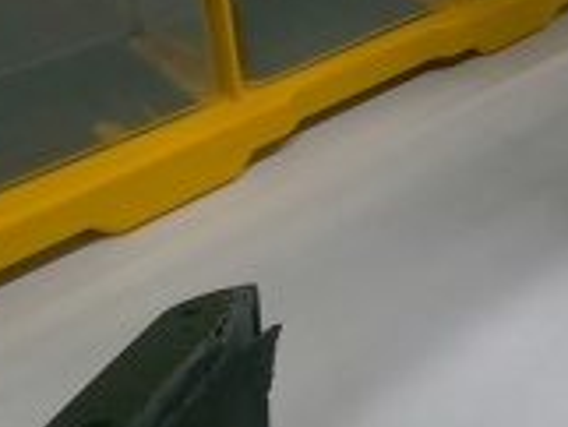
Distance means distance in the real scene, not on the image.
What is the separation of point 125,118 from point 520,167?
147 millimetres

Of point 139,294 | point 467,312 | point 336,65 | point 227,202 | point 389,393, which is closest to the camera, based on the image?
point 389,393

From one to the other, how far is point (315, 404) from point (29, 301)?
10.1cm

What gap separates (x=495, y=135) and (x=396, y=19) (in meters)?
0.066

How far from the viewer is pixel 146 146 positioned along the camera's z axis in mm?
284

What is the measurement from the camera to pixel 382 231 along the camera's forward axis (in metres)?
0.277

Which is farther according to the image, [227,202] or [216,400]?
[227,202]

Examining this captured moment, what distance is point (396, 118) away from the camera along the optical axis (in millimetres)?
330

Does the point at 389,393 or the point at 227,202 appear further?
the point at 227,202

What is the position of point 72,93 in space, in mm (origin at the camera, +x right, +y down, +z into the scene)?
(-64, -37, 268)

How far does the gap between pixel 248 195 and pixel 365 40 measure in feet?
0.287

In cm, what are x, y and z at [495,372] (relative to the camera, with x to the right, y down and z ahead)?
(6.4, 4.8, 22.4)

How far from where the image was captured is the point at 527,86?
0.344 metres

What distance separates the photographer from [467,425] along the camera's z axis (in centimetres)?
21.1

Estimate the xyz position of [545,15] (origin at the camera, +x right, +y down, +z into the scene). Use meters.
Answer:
(0.131, -0.101, 0.379)

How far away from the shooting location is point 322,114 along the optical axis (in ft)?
1.102

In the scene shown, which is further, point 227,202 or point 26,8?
point 227,202

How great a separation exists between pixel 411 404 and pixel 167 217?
0.119 metres

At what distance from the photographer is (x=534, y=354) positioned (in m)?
0.227

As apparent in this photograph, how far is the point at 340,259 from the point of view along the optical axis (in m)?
0.268

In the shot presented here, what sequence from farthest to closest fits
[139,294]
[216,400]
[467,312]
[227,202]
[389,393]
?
[227,202], [139,294], [467,312], [389,393], [216,400]

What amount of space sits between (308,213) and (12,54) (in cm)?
10.4

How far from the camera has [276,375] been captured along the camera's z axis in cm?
23.1
